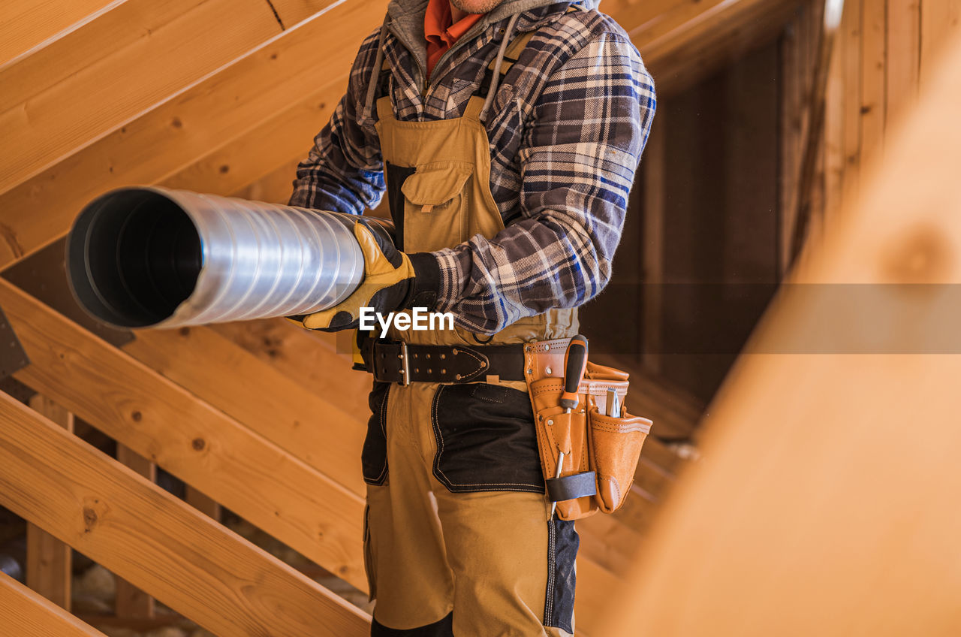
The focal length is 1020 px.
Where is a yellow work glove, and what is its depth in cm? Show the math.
Location: (373, 286)
Opposite edges: (326, 331), (402, 252)
Size in the image = sqrt((402 - 326)**2 + (331 - 252)**2) = 110 px
Physical size ~ 13.1 cm
Distance = focal length * physical size / size in the image = 1020 * 13.1 / 110 = 121.5 cm
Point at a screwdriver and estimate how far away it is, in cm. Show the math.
Location: (572, 387)
Opposite edges: (551, 517), (579, 334)
Size in the image = sqrt((579 - 551)**2 + (517 - 334)**2) = 185 px
Physical size ~ 25.9 cm
Distance = focal length * physical size / size in the image = 1020 * 25.9 / 185 = 142.8 cm
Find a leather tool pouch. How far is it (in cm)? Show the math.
Location: (582, 433)
Opposite edges: (553, 341), (607, 512)
Size in the image = sqrt((607 - 553)**2 + (512 - 341)**2) = 179 px
Physical size ~ 25.4 cm
Distance = focal length * physical size / size in the image = 1020 * 25.4 / 179 = 144.7 cm
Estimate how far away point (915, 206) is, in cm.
100.4
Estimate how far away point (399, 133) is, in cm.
147.5
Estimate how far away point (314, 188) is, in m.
1.70
